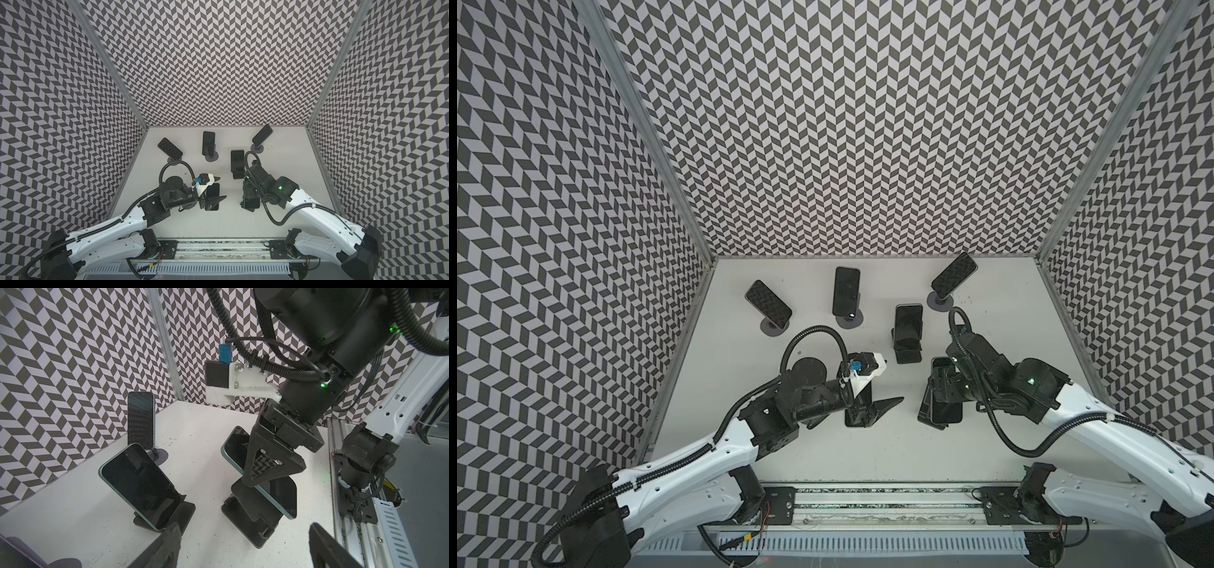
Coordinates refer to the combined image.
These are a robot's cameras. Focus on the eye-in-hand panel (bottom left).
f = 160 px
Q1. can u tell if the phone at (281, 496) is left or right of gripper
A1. right

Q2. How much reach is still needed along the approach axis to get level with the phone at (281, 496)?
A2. 0.111 meters

